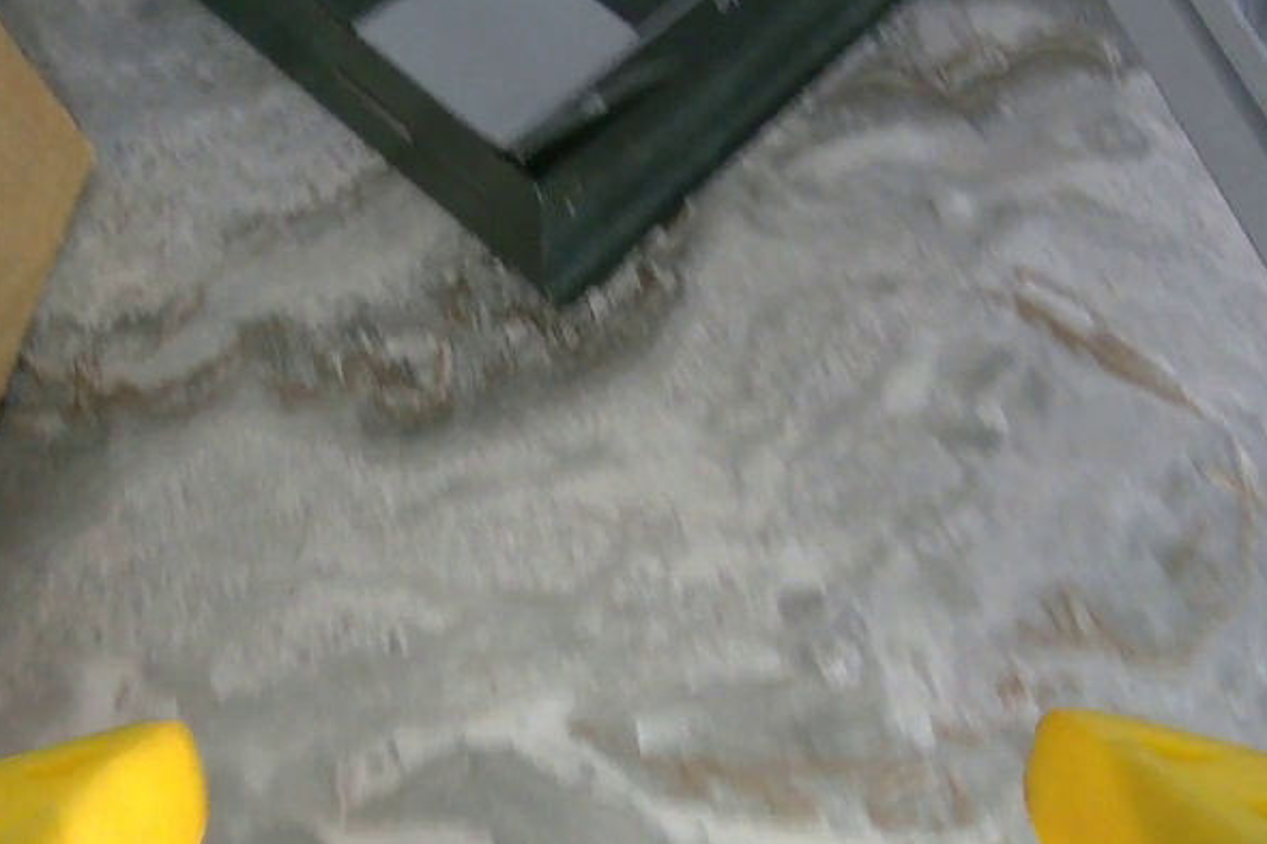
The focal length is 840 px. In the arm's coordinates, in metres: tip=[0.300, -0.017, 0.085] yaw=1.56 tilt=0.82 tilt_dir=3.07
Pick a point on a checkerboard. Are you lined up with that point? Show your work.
Checkerboard: at (512, 16)
Going straight down, the gripper lands at: (595, 764)
Gap right in the image ~ -0.016 m
Gap up in the image ~ 0.138 m
Image right, in the arm's axes = (cos(yaw), sin(yaw)) = (cos(1.56), sin(1.56)) = (0.011, 1.000)
Image up, in the arm's axes = (-sin(yaw), cos(yaw)) = (-1.000, 0.011)
Move = gap right * image right + gap up * image up = -0.016 * (0.011, 1.000) + 0.138 * (-1.000, 0.011) = (-0.138, -0.014) m
New position = tip + move = (0.300, -0.017) + (-0.138, -0.014) = (0.162, -0.031) m
Length of the move = sqrt((-0.138)**2 + (-0.014)**2) = 0.139 m
Lined up (within 0.02 m)? 0.139 >= 0.02, so no
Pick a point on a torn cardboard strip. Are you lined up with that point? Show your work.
Torn cardboard strip: at (7, 159)
Going straight down, the gripper lands at: (595, 764)
Gap right in the image ~ -0.114 m
Gap up in the image ~ 0.111 m
Image right, in the arm's axes = (cos(yaw), sin(yaw)) = (cos(1.56), sin(1.56)) = (0.011, 1.000)
Image up, in the arm's axes = (-sin(yaw), cos(yaw)) = (-1.000, 0.011)
Move = gap right * image right + gap up * image up = -0.114 * (0.011, 1.000) + 0.111 * (-1.000, 0.011) = (-0.112, -0.113) m
New position = tip + move = (0.300, -0.017) + (-0.112, -0.113) = (0.188, -0.130) m
Length of the move = sqrt((-0.112)**2 + (-0.113)**2) = 0.159 m
Lined up (within 0.02 m)? 0.159 >= 0.02, so no
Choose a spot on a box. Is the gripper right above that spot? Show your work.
Box: at (555, 76)
Going straight down, the gripper lands at: (595, 764)
Gap right in the image ~ -0.007 m
Gap up in the image ~ 0.124 m
Image right, in the arm's axes = (cos(yaw), sin(yaw)) = (cos(1.56), sin(1.56)) = (0.011, 1.000)
Image up, in the arm's axes = (-sin(yaw), cos(yaw)) = (-1.000, 0.011)
Move = gap right * image right + gap up * image up = -0.007 * (0.011, 1.000) + 0.124 * (-1.000, 0.011) = (-0.124, -0.006) m
New position = tip + move = (0.300, -0.017) + (-0.124, -0.006) = (0.176, -0.023) m
Length of the move = sqrt((-0.124)**2 + (-0.006)**2) = 0.124 m
Lined up (within 0.02 m)? 0.124 >= 0.02, so no
